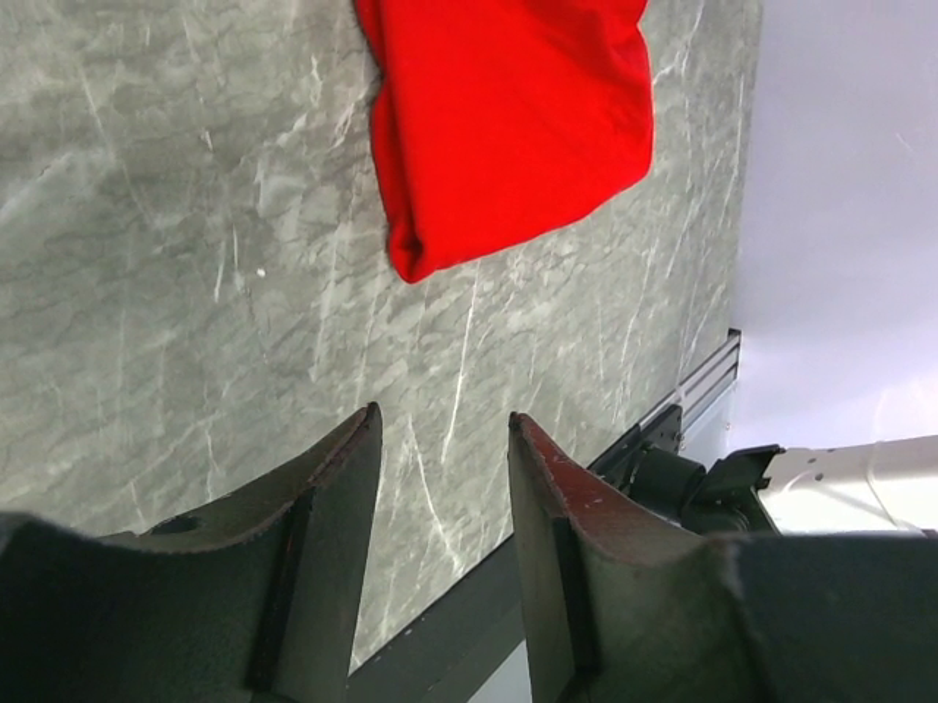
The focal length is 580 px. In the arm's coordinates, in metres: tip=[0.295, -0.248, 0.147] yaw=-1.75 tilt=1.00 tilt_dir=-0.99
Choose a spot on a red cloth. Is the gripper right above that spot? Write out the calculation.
Red cloth: at (513, 123)
Going straight down, the gripper lands at: (209, 337)
Error right in the picture: about 0.162 m
Error up in the picture: about 0.096 m
Picture right, in the arm's axes = (cos(yaw), sin(yaw)) = (cos(-1.75), sin(-1.75)) = (-0.178, -0.984)
Picture up, in the arm's axes = (-sin(yaw), cos(yaw)) = (0.984, -0.178)
Move = error right * picture right + error up * picture up = 0.162 * (-0.178, -0.984) + 0.096 * (0.984, -0.178) = (0.066, -0.176) m
New position = tip + move = (0.295, -0.248) + (0.066, -0.176) = (0.361, -0.424) m
Length of the move = sqrt(0.066^2 + (-0.176)^2) = 0.188 m
Lined up (within 0.02 m)? 0.188 >= 0.02, so no
